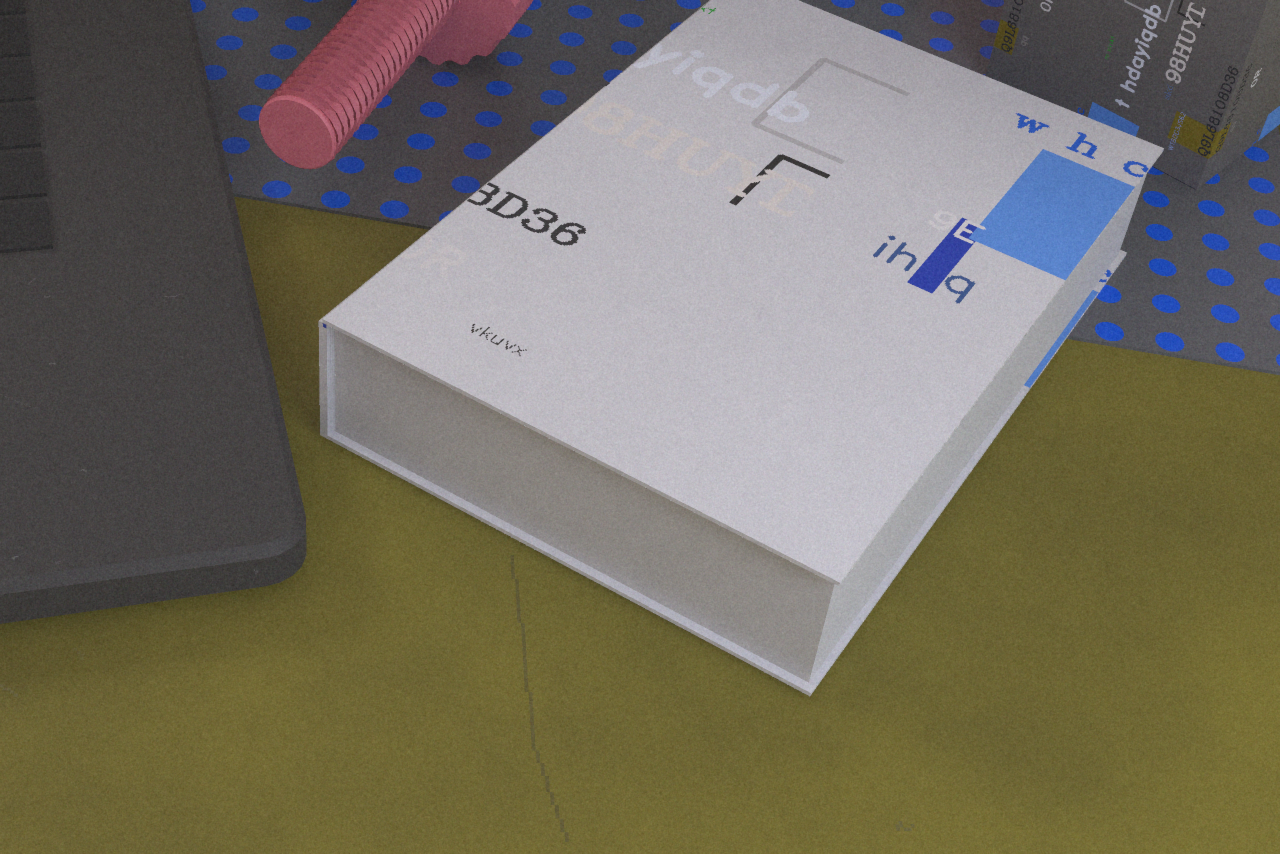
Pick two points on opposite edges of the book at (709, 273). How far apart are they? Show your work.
Real size: about 12.3 cm
Edges: (507, 166), (1000, 429)
Apparent size = sqrt((1000 - 507)^2 + (429 - 166)^2) = 559 px
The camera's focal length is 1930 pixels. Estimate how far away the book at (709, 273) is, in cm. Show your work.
Distance from the camera = focal length * real size / apparent size = 1930 * 12.3 / 559 = 42.5 cm
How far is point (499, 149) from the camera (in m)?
0.485
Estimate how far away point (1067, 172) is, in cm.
44.7
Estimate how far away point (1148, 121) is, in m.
0.503
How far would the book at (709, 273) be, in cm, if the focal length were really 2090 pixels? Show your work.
Distance from the camera = focal length * real size / apparent size = 2090 * 12.3 / 559 = 46.0 cm
